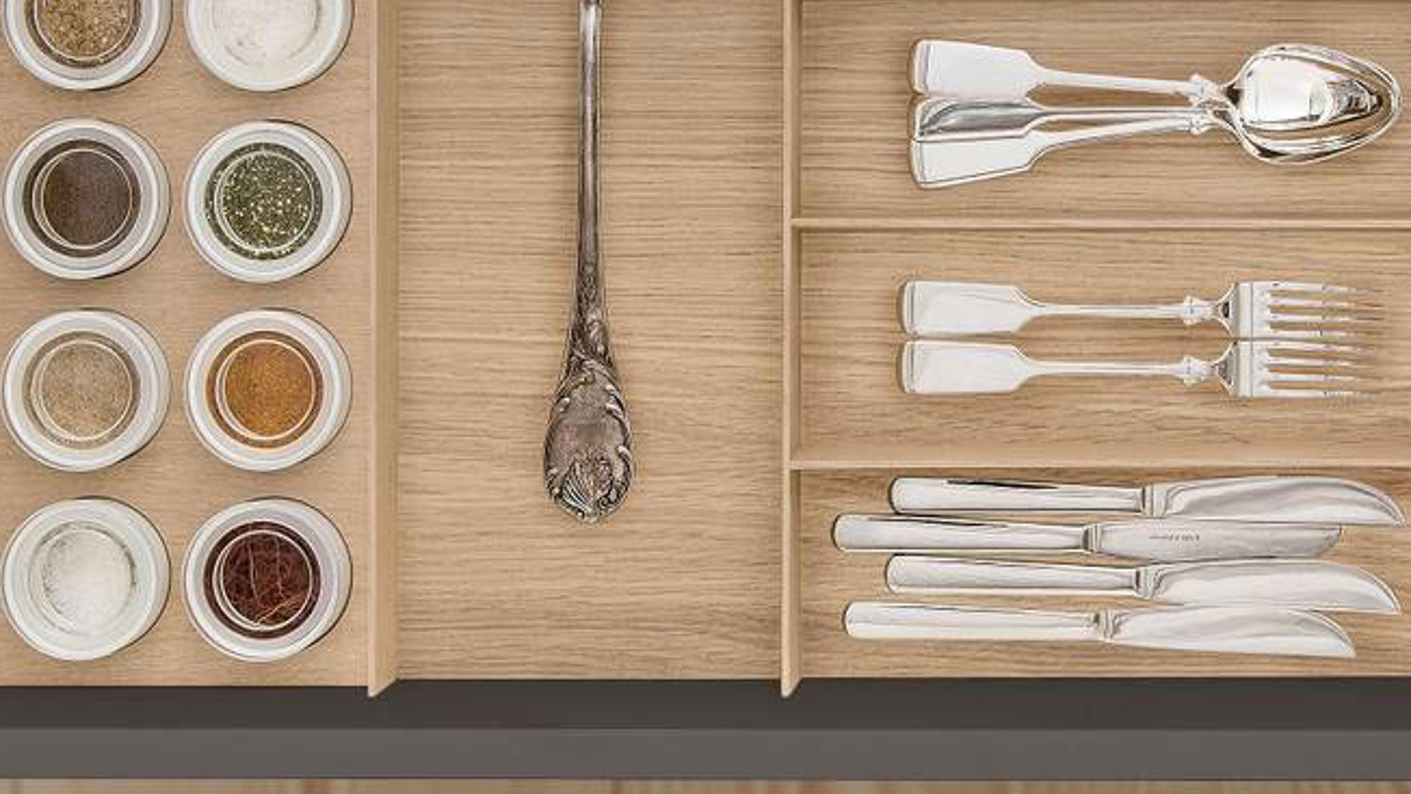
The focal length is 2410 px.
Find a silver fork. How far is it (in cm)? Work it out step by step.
Position in the image: (1215, 310)
Edges: (903, 310), (1368, 314)
Span in the image = sqrt((1368 - 903)^2 + (314 - 310)^2) = 465 px
True span: about 19.2 cm
Distance from the camera = focal length * true span / span in the image = 2410 * 19.2 / 465 = 99.5 cm
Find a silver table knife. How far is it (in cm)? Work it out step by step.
Position in the image: (1152, 496)
Edges: (892, 496), (1403, 515)
Span in the image = sqrt((1403 - 892)^2 + (515 - 496)^2) = 511 px
True span: about 20.9 cm
Distance from the camera = focal length * true span / span in the image = 2410 * 20.9 / 511 = 98.6 cm
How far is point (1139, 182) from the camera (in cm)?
100.6
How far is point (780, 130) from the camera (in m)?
0.999
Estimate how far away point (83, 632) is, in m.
0.966
